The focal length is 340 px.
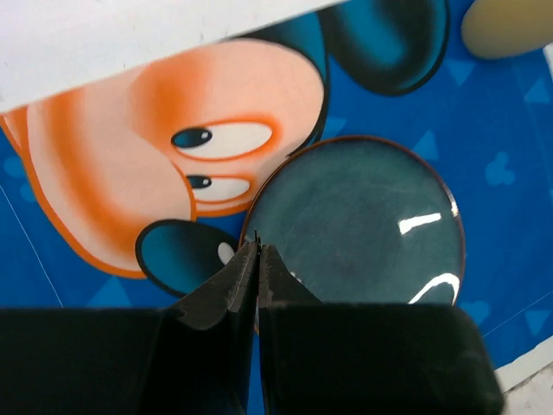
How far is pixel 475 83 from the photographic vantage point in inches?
13.35

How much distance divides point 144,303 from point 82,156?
12.8 cm

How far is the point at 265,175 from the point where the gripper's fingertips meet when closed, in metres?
0.153

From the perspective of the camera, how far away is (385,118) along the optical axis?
1.044 feet

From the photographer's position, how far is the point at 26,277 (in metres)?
0.257

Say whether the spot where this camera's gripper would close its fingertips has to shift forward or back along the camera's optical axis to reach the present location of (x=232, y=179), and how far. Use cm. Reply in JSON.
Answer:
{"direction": "forward", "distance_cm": 13.9}

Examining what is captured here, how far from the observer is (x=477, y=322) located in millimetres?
349

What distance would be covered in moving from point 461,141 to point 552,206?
0.138 metres

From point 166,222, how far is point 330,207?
0.142m

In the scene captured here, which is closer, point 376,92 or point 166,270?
point 166,270

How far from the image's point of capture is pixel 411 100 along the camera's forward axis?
0.324 metres

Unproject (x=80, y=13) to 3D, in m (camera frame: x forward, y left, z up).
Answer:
(0.261, 0.151, 0.156)

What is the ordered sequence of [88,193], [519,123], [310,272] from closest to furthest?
[88,193] → [310,272] → [519,123]

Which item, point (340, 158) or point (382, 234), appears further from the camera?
point (382, 234)

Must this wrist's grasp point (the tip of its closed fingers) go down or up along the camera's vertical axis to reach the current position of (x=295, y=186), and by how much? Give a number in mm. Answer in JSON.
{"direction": "up", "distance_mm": 39}

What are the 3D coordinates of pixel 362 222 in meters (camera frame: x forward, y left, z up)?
(0.312, -0.083, -0.009)

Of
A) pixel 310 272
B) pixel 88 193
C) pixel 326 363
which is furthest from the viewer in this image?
pixel 310 272

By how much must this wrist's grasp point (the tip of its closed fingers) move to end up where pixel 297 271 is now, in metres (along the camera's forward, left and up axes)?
(0.150, -0.027, -0.034)

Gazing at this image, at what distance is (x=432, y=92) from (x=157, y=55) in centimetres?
25.7

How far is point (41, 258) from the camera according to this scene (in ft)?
0.847

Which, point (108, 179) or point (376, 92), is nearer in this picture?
point (108, 179)

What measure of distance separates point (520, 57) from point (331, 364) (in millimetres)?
447

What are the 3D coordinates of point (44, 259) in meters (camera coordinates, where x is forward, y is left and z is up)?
(0.259, 0.177, -0.036)

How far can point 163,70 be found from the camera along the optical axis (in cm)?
27.5

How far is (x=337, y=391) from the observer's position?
0.029 meters

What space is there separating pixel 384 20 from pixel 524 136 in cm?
19.5

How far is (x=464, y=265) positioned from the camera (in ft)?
1.031
